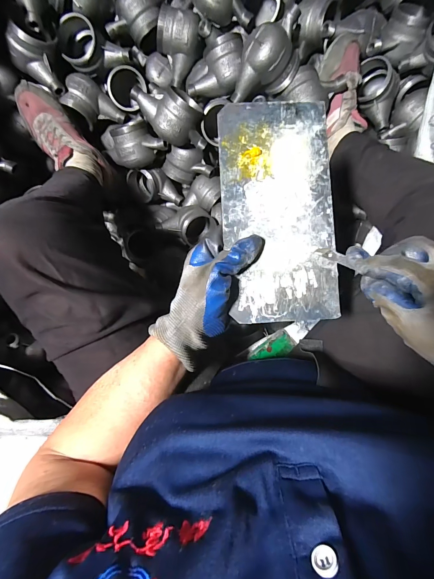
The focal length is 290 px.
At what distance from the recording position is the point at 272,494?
0.522ft

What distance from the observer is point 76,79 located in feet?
1.792

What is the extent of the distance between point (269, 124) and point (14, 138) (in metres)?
0.535

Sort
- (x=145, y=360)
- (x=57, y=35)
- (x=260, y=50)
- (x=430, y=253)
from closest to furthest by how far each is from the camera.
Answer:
(x=430, y=253) → (x=145, y=360) → (x=260, y=50) → (x=57, y=35)

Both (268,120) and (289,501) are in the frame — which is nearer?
(289,501)

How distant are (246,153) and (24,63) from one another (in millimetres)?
493

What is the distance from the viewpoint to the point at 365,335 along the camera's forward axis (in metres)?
0.394

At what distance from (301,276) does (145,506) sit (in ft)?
0.771

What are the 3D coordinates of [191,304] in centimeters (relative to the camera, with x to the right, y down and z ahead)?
(-2.5, 1.5, 27.3)

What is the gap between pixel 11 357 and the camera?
1.655ft

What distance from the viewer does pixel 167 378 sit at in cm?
28.9

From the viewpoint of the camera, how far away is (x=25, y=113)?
52.6 cm

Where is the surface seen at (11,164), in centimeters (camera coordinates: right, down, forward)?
(-38.0, -23.2, 52.9)

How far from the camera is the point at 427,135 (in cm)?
44.3

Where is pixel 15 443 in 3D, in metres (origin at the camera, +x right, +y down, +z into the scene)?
(-0.266, 0.203, 0.376)

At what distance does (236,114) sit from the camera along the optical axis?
310 mm

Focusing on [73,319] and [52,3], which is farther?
[52,3]

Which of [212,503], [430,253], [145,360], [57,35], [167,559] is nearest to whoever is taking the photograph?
[167,559]

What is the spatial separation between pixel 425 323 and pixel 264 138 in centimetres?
23.6

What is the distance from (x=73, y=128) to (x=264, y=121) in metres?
0.420

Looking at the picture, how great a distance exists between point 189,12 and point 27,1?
270mm

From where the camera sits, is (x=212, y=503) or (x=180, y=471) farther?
(x=180, y=471)

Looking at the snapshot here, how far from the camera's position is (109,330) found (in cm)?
30.1
